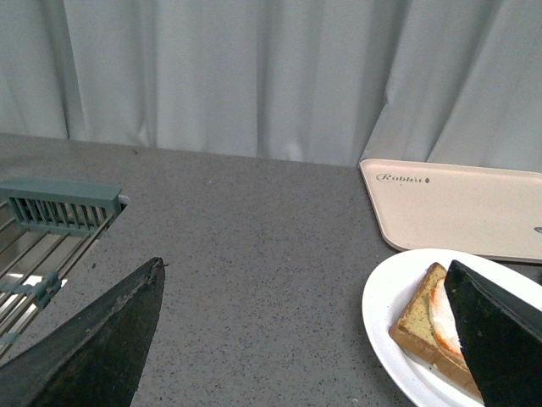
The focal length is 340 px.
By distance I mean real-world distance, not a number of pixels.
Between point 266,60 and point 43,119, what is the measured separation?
1.593ft

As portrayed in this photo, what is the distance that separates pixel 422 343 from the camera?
0.997 ft

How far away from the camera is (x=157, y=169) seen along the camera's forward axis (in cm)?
63.0

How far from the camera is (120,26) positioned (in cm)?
57.6

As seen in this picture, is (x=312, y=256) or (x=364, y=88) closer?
(x=312, y=256)

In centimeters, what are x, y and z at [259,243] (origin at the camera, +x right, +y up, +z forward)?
(-1.5, -4.8, 46.1)

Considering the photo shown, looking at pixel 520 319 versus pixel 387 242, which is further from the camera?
pixel 387 242

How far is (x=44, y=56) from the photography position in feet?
2.044

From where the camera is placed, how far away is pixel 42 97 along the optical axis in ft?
2.191

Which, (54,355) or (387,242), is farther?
(387,242)

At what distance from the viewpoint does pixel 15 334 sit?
36.0 cm

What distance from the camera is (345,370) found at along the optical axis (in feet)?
1.025

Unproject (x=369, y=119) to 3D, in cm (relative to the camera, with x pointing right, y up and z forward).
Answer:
(18.3, 16.6, 62.5)

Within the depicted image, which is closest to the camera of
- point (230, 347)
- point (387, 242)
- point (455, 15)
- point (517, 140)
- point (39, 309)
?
point (230, 347)

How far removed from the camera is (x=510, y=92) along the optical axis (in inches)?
22.65

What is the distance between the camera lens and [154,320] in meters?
0.092

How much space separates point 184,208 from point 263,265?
17.6cm

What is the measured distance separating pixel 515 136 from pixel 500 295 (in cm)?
69.7

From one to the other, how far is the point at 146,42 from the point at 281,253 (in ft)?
1.454

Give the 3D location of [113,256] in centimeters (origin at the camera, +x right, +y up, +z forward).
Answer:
(-20.0, -6.1, 42.6)

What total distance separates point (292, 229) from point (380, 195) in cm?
19.3

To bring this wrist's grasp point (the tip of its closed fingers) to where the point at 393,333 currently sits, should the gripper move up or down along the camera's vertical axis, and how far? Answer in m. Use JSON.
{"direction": "down", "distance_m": 0.099}

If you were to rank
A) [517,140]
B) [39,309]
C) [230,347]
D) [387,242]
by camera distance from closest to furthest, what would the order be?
[230,347] → [39,309] → [387,242] → [517,140]

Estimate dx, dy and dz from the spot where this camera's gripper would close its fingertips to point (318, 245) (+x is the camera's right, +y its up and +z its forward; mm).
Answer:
(55, -32, 364)

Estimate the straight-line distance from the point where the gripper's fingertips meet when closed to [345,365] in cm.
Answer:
25.9

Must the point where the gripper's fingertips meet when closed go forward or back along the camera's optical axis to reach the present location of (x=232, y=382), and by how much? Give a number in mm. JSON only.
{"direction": "forward", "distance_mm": 194}

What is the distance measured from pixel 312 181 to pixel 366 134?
0.463ft
